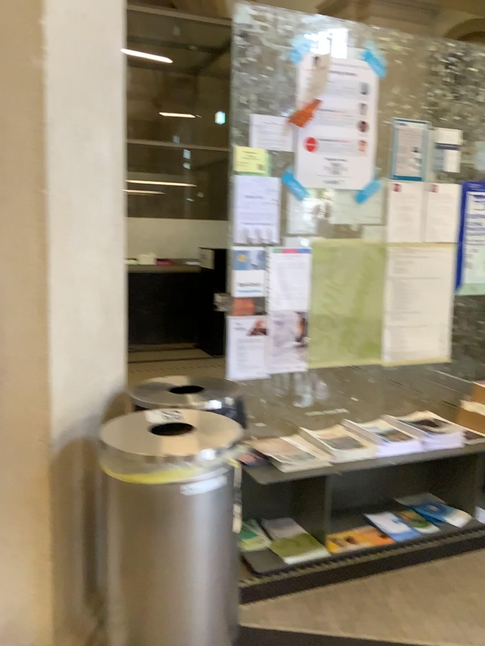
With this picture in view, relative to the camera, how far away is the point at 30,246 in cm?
151

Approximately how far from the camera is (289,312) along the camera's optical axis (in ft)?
9.32

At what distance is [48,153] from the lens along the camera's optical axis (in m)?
1.48

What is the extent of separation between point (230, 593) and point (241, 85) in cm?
200

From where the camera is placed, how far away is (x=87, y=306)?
176 centimetres

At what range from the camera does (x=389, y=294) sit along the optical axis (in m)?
3.03

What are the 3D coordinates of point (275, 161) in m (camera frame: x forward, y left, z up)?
(2.71, -0.15, 0.73)

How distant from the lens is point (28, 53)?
144 cm

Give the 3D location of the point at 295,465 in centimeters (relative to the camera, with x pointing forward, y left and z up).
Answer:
(258, -23, -61)

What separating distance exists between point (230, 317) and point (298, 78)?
112cm

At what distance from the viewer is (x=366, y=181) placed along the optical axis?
114 inches

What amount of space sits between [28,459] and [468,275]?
8.12ft

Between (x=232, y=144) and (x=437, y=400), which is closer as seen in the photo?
(x=232, y=144)

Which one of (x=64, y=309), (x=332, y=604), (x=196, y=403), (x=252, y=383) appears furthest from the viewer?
(x=252, y=383)

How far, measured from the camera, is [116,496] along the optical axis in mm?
1512

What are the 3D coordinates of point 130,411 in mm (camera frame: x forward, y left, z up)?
(1779, 327, -259)

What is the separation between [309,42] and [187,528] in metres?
2.18

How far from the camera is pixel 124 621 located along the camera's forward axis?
1511 millimetres

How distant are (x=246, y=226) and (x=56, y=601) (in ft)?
5.44

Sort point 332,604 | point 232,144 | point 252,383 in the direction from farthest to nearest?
1. point 252,383
2. point 232,144
3. point 332,604

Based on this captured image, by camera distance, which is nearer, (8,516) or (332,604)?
(8,516)

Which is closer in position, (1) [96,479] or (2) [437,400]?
(1) [96,479]

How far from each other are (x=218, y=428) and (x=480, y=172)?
227 centimetres
